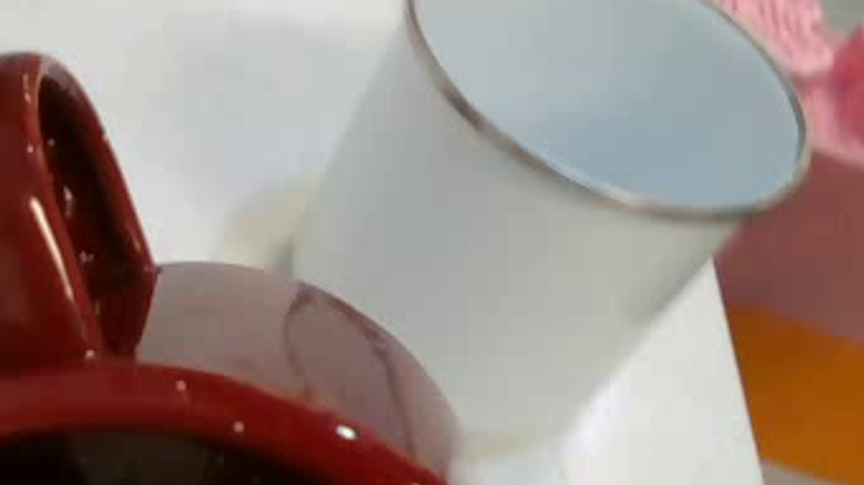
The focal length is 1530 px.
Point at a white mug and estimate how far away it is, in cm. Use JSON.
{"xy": [565, 133], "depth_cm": 43.7}
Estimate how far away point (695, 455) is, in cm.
44.8
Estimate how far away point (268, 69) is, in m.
0.499
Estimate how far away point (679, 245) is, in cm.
35.7
